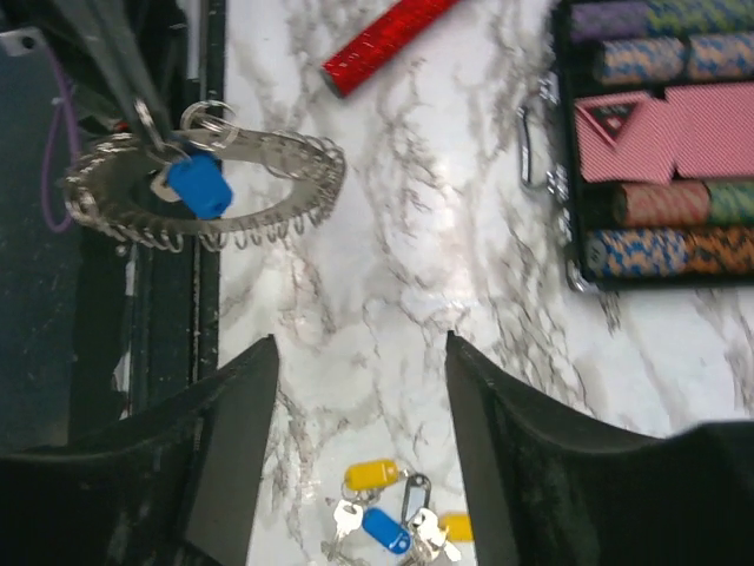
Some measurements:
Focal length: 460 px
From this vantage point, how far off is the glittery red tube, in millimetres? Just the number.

471

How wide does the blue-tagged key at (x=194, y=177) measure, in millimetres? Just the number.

27

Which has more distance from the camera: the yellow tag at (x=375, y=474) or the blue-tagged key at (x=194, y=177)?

yellow tag

